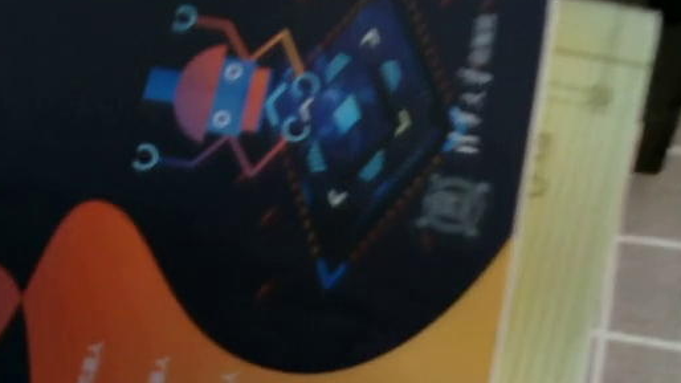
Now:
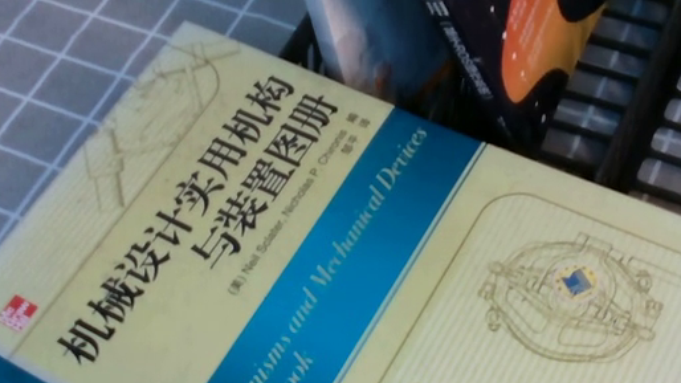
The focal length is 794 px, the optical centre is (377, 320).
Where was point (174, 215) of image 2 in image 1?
out of view
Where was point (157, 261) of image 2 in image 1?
out of view
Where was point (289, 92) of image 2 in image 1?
out of view
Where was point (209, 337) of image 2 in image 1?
out of view
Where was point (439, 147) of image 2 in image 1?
out of view
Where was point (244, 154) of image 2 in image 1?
out of view
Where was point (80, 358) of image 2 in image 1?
out of view
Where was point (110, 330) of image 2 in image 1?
out of view
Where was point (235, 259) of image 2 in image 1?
out of view
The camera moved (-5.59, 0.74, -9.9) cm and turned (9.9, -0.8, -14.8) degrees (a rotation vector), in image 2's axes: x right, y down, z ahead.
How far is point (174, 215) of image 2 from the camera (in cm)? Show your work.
Match in image 1: out of view, so can't triangulate
Estimated depth ≈ 33.6 cm
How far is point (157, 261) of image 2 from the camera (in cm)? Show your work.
Match in image 1: out of view, so can't triangulate
Estimated depth ≈ 32.7 cm
